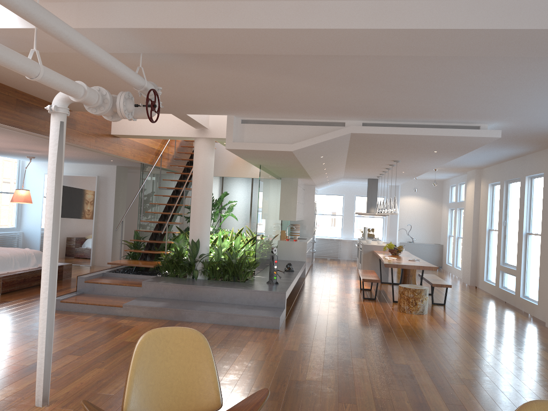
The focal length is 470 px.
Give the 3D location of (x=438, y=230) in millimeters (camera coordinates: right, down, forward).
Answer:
(5161, 797, 14883)

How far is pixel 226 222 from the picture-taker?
465 inches

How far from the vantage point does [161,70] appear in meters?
4.32

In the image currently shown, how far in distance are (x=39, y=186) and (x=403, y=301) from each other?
28.5ft

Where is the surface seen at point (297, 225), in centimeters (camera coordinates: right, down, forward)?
(63, 52, 1264)

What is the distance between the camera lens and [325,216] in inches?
630

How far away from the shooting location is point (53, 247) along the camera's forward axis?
3.50 meters

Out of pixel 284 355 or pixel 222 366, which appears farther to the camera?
pixel 284 355

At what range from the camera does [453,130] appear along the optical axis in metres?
5.83

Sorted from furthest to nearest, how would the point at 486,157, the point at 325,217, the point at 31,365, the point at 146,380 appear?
the point at 325,217 > the point at 486,157 > the point at 31,365 > the point at 146,380

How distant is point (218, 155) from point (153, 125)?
14.1 ft

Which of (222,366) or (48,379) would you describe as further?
(222,366)

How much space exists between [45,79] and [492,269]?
31.6 feet

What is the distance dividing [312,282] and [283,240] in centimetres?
136

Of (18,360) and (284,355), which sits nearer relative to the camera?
(18,360)

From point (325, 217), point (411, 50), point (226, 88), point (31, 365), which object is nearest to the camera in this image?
point (411, 50)

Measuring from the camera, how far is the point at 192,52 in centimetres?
351

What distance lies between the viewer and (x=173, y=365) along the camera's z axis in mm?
2816

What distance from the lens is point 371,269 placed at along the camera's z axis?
10.9 m

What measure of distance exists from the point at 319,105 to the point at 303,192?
753cm

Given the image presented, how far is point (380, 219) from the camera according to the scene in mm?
15756

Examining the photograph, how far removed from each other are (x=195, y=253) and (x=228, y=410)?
4.76 metres

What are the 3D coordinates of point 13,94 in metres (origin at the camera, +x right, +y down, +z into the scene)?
(-2.91, -1.24, 5.31)
